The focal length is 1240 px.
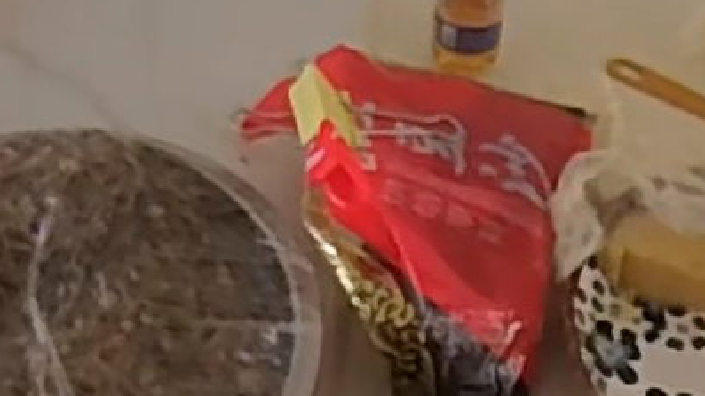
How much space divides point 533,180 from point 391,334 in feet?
0.36

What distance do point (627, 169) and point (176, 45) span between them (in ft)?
1.50

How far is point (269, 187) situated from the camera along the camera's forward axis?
581mm

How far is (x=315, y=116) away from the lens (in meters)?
0.53

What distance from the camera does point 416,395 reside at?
49.5cm

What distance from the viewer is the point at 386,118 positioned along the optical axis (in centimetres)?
55.2

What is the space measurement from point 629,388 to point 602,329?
30 millimetres

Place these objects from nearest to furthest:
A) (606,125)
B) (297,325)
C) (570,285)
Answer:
1. (297,325)
2. (570,285)
3. (606,125)

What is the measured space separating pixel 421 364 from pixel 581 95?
213 mm

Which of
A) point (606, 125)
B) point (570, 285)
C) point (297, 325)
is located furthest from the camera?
point (606, 125)

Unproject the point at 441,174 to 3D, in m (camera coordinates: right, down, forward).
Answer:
(0.038, -0.010, 0.532)

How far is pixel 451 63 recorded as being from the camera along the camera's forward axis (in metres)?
0.70

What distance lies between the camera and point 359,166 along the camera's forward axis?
0.50m

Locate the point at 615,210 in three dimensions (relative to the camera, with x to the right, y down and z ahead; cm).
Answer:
(12.0, 0.6, 56.6)

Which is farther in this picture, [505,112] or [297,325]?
[505,112]

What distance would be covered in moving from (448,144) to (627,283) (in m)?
0.11

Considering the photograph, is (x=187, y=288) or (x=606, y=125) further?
(x=606, y=125)

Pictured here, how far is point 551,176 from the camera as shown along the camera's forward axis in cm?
55.3

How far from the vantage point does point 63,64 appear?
69.0cm

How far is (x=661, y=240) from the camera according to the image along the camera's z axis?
1.813 ft

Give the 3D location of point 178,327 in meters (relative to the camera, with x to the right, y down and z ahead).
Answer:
(-0.069, 0.051, 0.498)

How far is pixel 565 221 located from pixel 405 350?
4.06 inches
